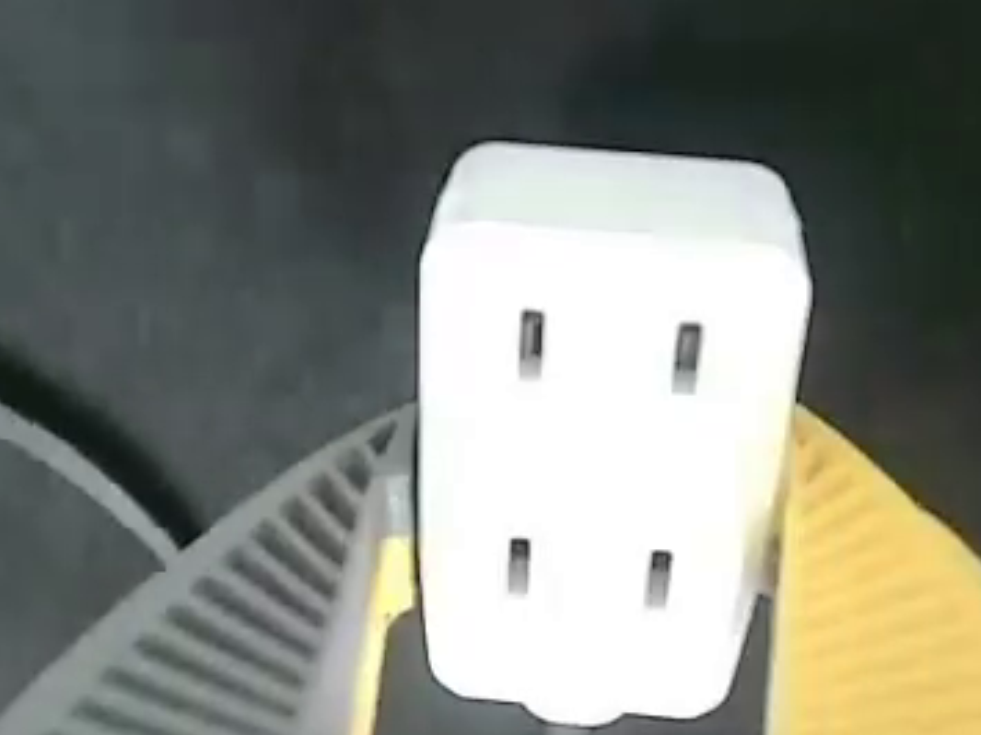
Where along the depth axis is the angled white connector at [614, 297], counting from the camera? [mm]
99 millimetres
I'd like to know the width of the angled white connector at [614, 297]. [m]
0.031 metres
